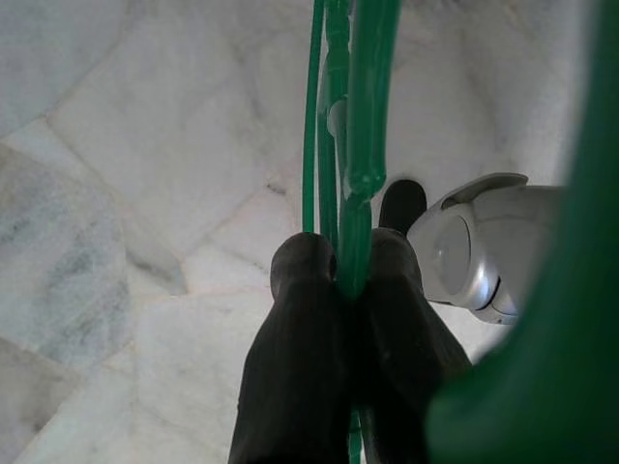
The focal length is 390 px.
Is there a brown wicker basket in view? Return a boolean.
false
From this vantage point, how far off is point x=574, y=382, in cm? Leave out the unit.
7.6
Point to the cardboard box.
no cardboard box in view
